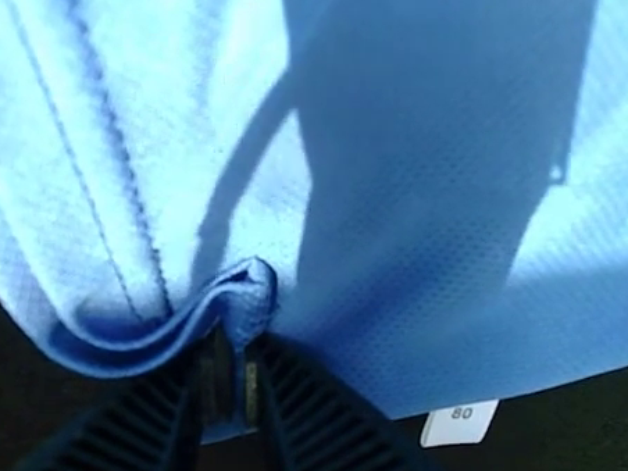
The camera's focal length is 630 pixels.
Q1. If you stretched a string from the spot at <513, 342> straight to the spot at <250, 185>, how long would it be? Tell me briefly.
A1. Estimated: 2.7 in.

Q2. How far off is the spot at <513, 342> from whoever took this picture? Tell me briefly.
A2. Approximately 5.5 in.

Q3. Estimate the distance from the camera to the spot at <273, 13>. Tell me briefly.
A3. Around 3.7 in.

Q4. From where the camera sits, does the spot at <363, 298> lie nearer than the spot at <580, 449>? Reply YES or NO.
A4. YES

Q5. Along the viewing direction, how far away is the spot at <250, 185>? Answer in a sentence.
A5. That's 4.3 in.

